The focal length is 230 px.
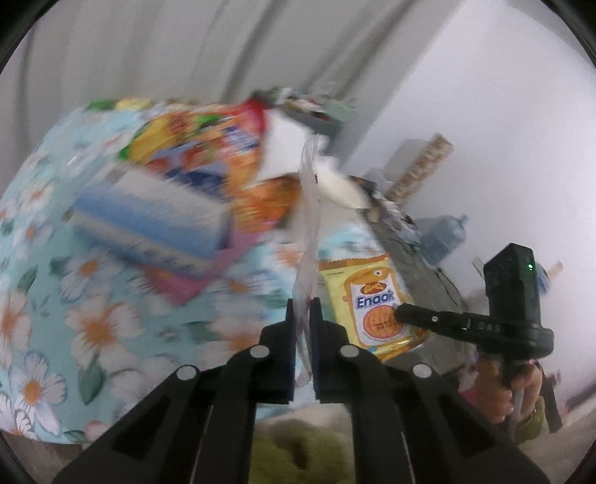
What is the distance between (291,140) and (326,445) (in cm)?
34.0

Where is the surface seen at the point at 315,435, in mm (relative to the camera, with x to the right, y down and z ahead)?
(16, 174, 156)

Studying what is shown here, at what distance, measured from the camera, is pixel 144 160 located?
0.714 ft

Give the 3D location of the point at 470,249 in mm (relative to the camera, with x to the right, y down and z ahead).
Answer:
(1345, 48, 1464)

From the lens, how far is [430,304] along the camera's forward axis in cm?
126.7

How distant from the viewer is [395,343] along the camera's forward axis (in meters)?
0.173

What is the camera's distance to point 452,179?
4.839ft

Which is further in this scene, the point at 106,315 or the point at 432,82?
the point at 432,82

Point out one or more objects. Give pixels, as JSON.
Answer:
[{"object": "large orange snack bag", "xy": [208, 148]}, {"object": "blue box", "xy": [155, 220]}]

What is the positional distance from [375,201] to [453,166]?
723 millimetres

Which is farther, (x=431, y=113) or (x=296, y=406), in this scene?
(x=431, y=113)

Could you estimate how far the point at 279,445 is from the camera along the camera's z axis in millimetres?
145

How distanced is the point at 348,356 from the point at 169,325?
0.439 feet

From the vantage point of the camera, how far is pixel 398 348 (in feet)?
0.561

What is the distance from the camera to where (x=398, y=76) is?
3.812 ft

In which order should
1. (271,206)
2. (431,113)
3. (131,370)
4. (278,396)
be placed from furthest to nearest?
(431,113) > (271,206) > (131,370) > (278,396)

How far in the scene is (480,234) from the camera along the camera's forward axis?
1383mm

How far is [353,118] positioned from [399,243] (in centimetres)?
95.5
